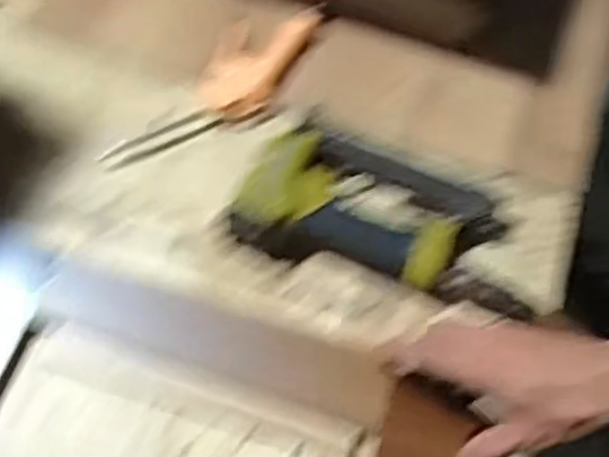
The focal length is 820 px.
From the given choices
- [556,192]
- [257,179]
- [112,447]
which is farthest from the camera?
[556,192]

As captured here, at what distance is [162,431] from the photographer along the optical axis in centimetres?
58.7

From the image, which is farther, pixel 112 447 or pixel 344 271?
pixel 344 271

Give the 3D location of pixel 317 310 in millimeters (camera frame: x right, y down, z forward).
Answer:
(10, 64, 642)

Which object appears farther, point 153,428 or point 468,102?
point 468,102

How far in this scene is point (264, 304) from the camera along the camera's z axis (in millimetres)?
637

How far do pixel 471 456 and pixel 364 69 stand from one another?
36.0cm

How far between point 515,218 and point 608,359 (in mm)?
199

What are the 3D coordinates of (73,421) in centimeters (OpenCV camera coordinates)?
(-16.6, 13.9, 58.5)

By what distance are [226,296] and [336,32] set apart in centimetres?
28.9

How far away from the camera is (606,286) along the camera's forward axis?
1.590 metres

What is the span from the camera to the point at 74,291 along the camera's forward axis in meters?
0.614

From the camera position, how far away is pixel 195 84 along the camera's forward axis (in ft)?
2.428

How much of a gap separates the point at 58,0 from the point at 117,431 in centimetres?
43.7

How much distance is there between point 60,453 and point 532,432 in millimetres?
319

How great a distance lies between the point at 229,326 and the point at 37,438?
0.159 meters

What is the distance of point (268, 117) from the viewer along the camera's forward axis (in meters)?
0.718

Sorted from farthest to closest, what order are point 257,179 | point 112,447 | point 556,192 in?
point 556,192, point 257,179, point 112,447

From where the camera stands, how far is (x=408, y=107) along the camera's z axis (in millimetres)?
734

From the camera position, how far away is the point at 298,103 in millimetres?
720

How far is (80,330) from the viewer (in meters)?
0.607

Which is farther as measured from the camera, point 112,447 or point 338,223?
point 338,223

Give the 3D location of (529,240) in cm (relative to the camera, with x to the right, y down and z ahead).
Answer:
(18.3, 1.0, 68.6)
